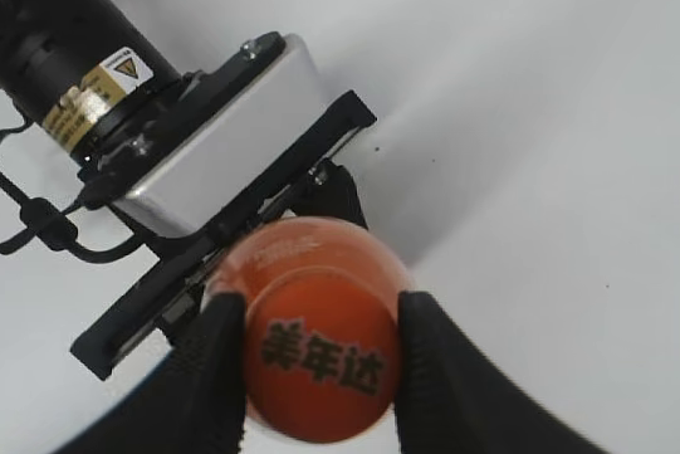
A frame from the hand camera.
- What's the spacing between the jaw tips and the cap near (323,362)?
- I'd put it at 14 mm.
